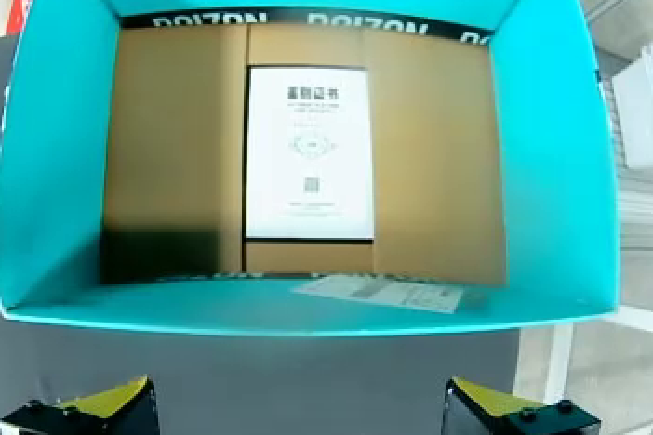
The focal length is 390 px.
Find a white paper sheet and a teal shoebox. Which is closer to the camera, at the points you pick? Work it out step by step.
White paper sheet: pixel (306, 151), depth ≈ 34.7 cm
Teal shoebox: pixel (62, 144), depth ≈ 26.0 cm
Comparison: 26.0 < 34.7
Closer: teal shoebox
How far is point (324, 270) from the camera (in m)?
0.350
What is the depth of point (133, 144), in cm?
34.1
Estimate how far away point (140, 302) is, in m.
0.246
